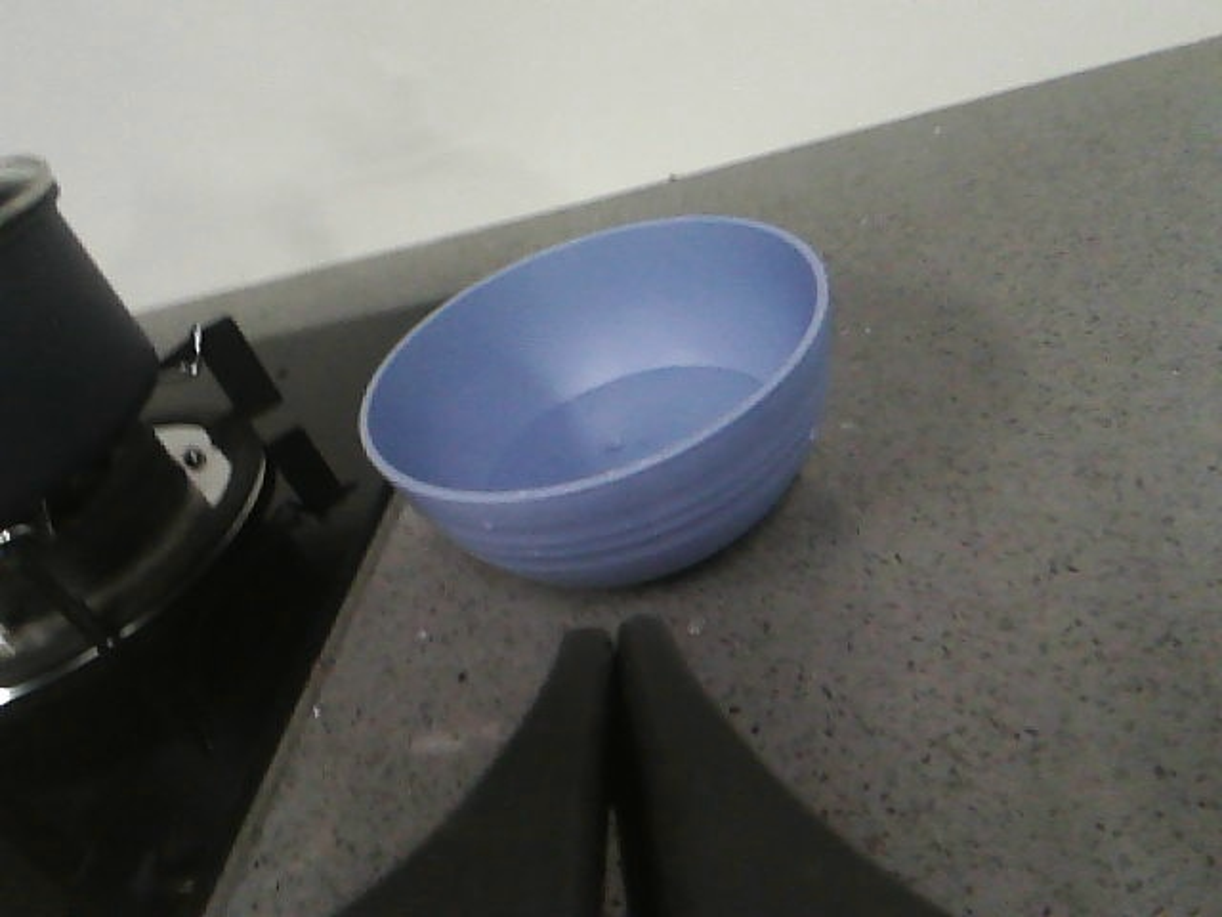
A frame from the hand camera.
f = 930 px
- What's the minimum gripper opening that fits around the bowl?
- 4.9 inches wide.
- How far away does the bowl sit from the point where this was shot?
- Around 13.8 inches.
